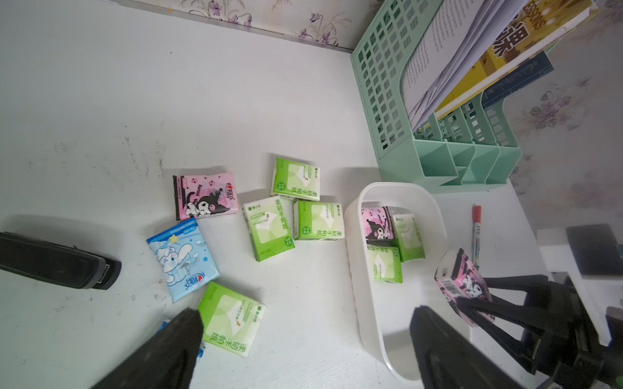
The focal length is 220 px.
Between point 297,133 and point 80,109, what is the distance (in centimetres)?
29.5

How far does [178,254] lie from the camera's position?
0.252 m

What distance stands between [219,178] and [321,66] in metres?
0.330

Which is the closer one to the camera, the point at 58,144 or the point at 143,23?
the point at 58,144

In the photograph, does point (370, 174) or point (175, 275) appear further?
point (370, 174)

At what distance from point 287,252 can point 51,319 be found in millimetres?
251

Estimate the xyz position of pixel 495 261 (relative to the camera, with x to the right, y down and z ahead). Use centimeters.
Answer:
(39.9, 13.6, 49.4)

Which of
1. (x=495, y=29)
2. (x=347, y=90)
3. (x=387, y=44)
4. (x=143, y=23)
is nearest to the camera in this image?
(x=495, y=29)

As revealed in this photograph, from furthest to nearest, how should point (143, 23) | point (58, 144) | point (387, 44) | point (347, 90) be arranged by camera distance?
point (347, 90), point (387, 44), point (143, 23), point (58, 144)

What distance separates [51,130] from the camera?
263 millimetres

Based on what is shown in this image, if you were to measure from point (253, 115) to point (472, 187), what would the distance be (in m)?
0.474

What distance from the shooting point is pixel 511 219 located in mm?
564

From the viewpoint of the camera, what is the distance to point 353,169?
0.422 m

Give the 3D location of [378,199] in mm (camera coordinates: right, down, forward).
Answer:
(116, 9, 389)

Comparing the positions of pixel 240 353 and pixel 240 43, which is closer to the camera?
pixel 240 353

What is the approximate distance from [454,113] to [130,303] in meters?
0.612

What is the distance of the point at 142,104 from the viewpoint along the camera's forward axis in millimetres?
313

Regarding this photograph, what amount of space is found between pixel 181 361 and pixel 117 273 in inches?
9.36

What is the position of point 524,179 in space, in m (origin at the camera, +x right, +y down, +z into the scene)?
(0.617, -0.041, 0.657)

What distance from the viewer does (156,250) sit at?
247 millimetres

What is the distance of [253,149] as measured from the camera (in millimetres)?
357

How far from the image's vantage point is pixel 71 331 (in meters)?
0.222

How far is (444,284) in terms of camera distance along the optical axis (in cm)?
27.7
